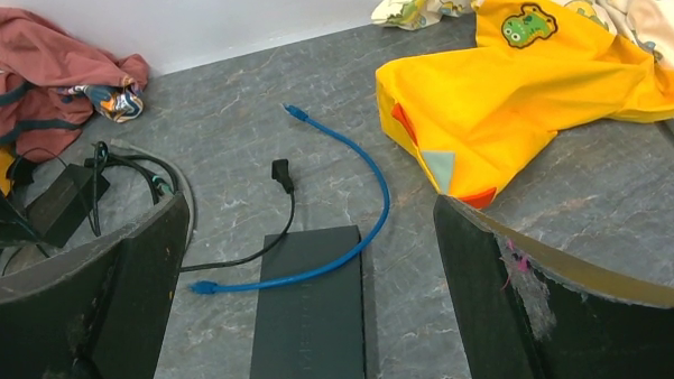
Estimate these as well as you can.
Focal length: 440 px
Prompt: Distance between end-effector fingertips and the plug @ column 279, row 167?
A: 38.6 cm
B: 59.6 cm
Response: A

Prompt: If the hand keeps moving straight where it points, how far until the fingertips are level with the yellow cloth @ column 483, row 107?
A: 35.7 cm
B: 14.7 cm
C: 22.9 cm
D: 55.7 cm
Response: C

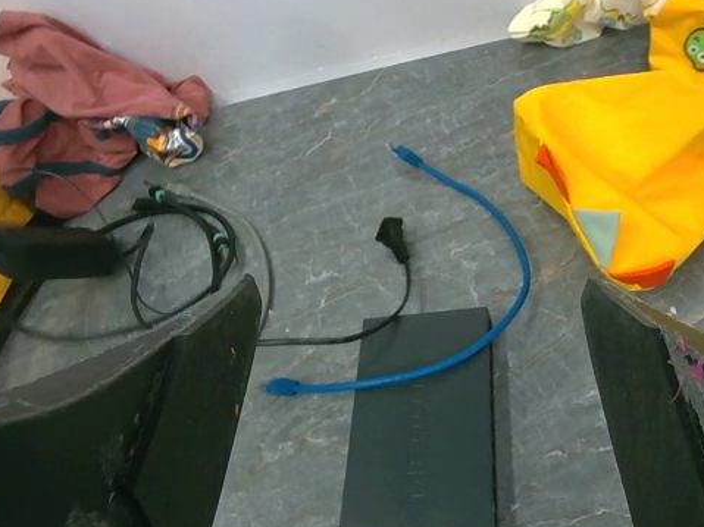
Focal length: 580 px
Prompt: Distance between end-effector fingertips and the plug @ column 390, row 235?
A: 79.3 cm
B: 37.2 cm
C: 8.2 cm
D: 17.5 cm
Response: B

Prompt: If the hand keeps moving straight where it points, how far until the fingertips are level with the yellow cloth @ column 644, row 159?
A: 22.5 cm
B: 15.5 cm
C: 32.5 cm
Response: A

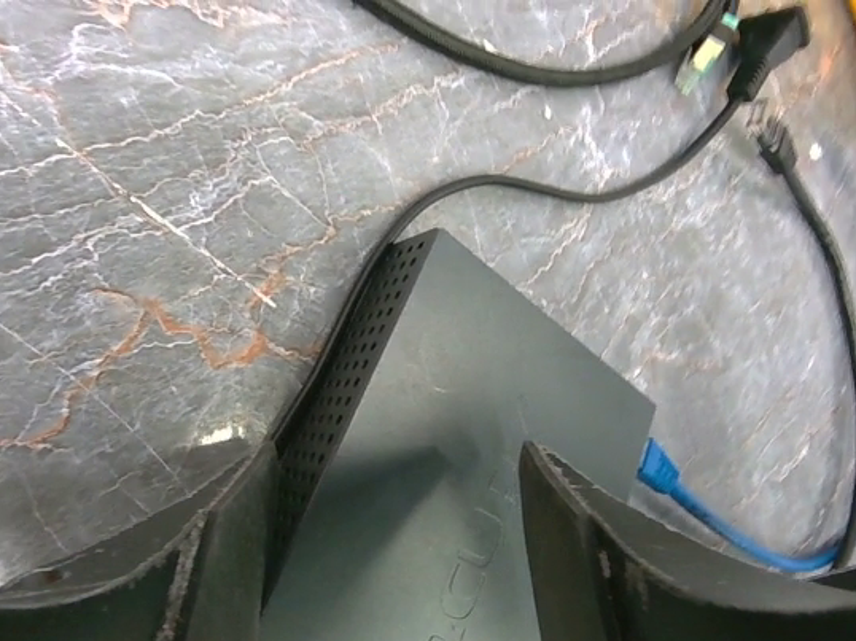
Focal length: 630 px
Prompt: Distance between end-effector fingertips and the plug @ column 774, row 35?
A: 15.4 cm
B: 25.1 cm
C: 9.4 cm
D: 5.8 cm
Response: B

